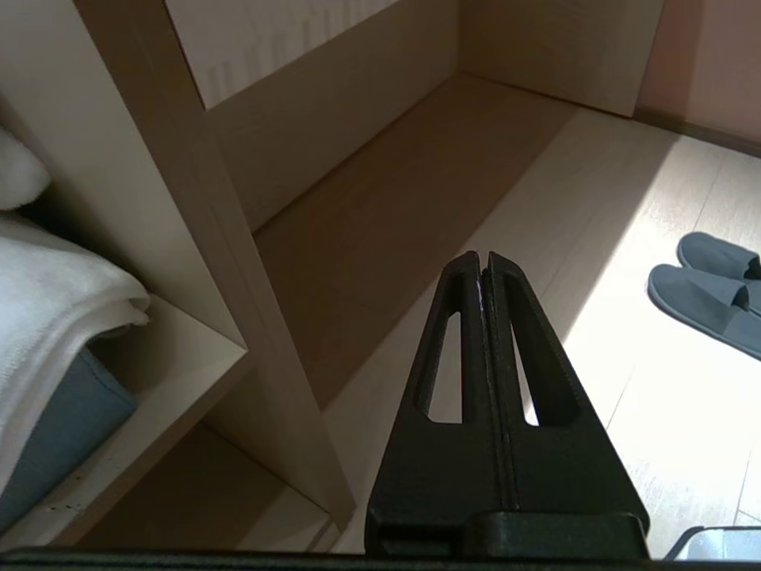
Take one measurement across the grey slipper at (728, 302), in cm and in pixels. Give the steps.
Real span ~ 10.6 cm
Edge pixels: (713, 336), (740, 280)
Apparent span = sqrt((740 - 713)**2 + (336 - 280)**2) = 62 px
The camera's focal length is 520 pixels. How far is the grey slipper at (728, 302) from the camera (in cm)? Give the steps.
Depth = focal length * real span / apparent span = 520 * 10.6 / 62 = 88.9 cm
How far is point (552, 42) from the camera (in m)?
1.33
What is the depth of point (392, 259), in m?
1.03
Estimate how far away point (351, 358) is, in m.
0.88
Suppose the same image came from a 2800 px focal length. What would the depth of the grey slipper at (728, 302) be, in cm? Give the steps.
Depth = focal length * real span / apparent span = 2800 * 10.6 / 62 = 478.7 cm
